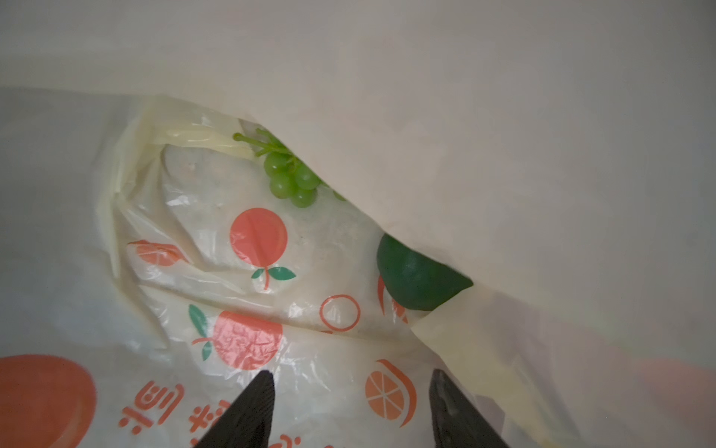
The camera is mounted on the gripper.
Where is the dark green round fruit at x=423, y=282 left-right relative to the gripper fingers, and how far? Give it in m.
Something like 0.053 metres right.
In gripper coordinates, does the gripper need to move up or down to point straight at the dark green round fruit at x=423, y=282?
The gripper should go down.
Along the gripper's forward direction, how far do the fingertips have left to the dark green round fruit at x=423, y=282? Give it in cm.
Approximately 8.7 centimetres.
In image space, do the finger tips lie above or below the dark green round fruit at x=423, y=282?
In the image, the finger tips are below the dark green round fruit at x=423, y=282.
